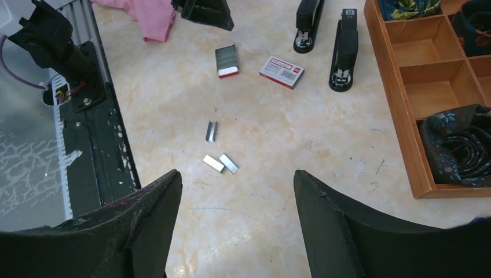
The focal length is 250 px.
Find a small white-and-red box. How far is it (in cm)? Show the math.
Pixel: (278, 70)
Edges: (264, 63), (299, 79)
Apparent size = √((299 - 264)² + (79 - 63)²) = 38 px
Actual size ≈ 6.9 cm
Distance = focal length · actual size / apparent size = 250 · 6.9 / 38 = 45.4 cm
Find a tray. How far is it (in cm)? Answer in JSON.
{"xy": [435, 80], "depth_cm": 36.6}
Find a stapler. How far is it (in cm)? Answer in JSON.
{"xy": [345, 53], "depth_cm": 34.5}
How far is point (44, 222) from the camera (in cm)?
41.1
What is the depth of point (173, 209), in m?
0.131
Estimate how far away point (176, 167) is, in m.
0.409
